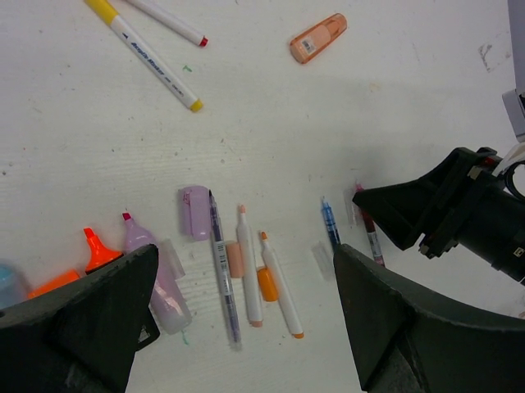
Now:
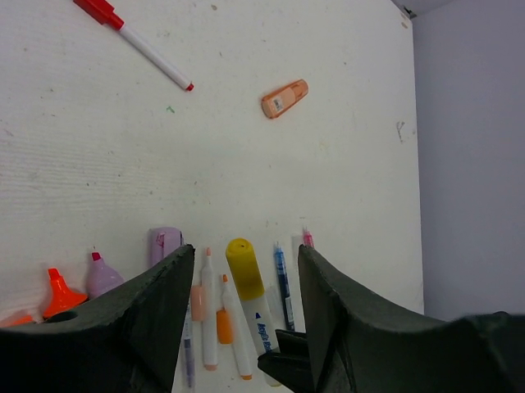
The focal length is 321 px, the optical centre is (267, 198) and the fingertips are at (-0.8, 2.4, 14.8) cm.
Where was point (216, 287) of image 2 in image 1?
[255, 244]
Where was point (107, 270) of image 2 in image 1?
[138, 230]
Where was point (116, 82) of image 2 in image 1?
[128, 48]
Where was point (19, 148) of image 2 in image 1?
[48, 123]
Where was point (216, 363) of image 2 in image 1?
[260, 320]
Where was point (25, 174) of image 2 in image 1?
[55, 146]
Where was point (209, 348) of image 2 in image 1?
[253, 304]
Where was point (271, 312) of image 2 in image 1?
[322, 270]
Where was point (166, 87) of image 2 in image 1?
[180, 46]
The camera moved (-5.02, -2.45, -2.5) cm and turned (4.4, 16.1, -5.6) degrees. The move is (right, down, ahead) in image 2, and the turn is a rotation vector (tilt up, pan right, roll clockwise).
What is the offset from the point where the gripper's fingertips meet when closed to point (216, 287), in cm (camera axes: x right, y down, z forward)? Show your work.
In image 1: (255, 244)
Lens distortion: small
Without the rotation = (255, 244) rotated by (-4.4, -16.1, 5.6) degrees = (154, 267)
Disparity in x = 154 - 216 = -62 px
Pixels from centre = 154 - 267 = -113 px
Depth = (focal length * move right - pixels from centre * move ahead) / disparity = (321 * (-5.02) - (-113) * (-2.5)) / (-62) = (-1611.42 - 282.5) / (-62) = -1893.92 / (-62) = 30.5 cm
Right of the camera = (x - centre x) * depth / focal length = (216 - 267) * 30.5 / 321 = -4.8 cm
Down from the camera = (y - centre y) * depth / focal length = (287 - 198) * 30.5 / 321 = 8.5 cm
Offset = (right, down, depth) - fingertips = (-4.8, 8.5, 30.5) - (-0.8, 2.4, 14.8) = (-4.0, 6.1, 15.7) cm
Would closing now pinch that exact spot? no
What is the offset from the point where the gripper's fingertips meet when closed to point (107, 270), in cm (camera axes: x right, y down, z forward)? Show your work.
In image 1: (138, 230)
Lens distortion: small
Without the rotation = (138, 230) rotated by (-4.4, -16.1, 5.6) degrees = (10, 243)
Disparity in x = 10 - 107 = -97 px
Pixels from centre = 10 - 267 = -257 px
Depth = (focal length * move right - pixels from centre * move ahead) / disparity = (321 * (-5.02) - (-257) * (-2.5)) / (-97) = (-1611.42 - 642.5) / (-97) = -2253.92 / (-97) = 23.2 cm
Right of the camera = (x - centre x) * depth / focal length = (107 - 267) * 23.2 / 321 = -11.6 cm
Down from the camera = (y - centre y) * depth / focal length = (270 - 198) * 23.2 / 321 = 5.2 cm
Offset = (right, down, depth) - fingertips = (-11.6, 5.2, 23.2) - (-0.8, 2.4, 14.8) = (-10.8, 2.8, 8.4) cm
Would closing now pinch that exact spot? no
